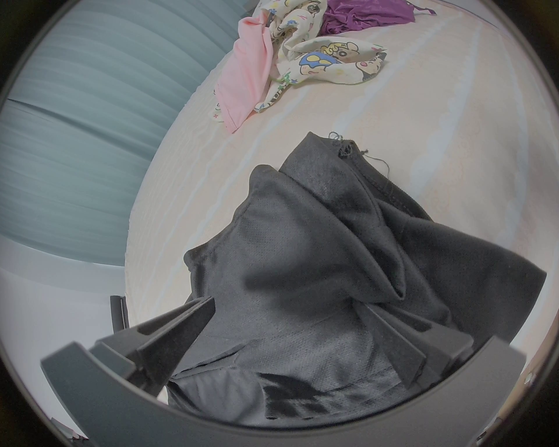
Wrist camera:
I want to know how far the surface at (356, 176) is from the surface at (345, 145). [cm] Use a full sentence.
From the surface at (356, 176) to the surface at (345, 145) it is 3.0 centimeters.

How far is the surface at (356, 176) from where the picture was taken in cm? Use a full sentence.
Seen from the camera, the surface at (356, 176) lies at a depth of 8.7 centimeters.

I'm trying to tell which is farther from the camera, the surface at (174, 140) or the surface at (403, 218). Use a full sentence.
Measured from the camera, the farther of the surface at (174, 140) and the surface at (403, 218) is the surface at (174, 140).

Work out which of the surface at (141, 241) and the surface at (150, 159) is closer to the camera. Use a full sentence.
Comparing how far the surface at (141, 241) and the surface at (150, 159) are from the camera, the nearer is the surface at (141, 241).

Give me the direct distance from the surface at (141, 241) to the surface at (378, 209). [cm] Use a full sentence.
The real-world distance between the surface at (141, 241) and the surface at (378, 209) is approximately 68.4 centimeters.

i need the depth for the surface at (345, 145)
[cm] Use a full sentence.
The distance from the camera to the surface at (345, 145) is 9.8 centimeters.

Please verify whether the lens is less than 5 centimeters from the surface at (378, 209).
No

